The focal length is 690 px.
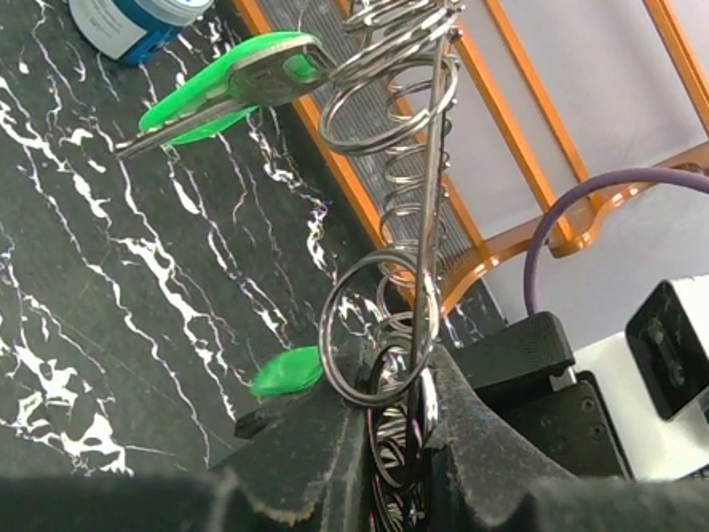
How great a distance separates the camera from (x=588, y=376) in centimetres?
25.3

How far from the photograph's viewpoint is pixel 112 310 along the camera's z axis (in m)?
0.401

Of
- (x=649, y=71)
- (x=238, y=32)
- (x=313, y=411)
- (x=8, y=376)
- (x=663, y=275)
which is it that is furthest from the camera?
(x=663, y=275)

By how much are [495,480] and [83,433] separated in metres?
0.331

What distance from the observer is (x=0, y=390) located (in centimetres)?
33.8

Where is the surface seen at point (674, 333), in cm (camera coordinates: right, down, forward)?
(11.2, 2.3, 23.2)

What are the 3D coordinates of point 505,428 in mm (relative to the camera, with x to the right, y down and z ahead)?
(21, 22, 93)

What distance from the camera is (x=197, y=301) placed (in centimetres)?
45.0

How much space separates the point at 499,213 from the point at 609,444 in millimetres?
531

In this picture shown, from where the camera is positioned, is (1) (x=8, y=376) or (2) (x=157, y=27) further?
(2) (x=157, y=27)

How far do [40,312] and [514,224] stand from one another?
510 mm

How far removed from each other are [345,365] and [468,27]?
2.013 ft

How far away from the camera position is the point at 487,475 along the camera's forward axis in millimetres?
76

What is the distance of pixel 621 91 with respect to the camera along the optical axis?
670mm

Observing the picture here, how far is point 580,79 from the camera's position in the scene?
26.88 inches

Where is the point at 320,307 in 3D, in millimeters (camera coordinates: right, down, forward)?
(-25, 33, 543)

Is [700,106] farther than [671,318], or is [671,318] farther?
[700,106]

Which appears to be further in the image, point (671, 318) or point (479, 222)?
point (479, 222)

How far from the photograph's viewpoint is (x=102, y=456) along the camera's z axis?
1.197 ft

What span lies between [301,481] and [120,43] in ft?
1.451

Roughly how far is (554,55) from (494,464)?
0.675 meters

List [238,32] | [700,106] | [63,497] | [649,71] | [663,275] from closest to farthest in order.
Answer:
[63,497]
[700,106]
[238,32]
[649,71]
[663,275]

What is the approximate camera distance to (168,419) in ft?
1.317
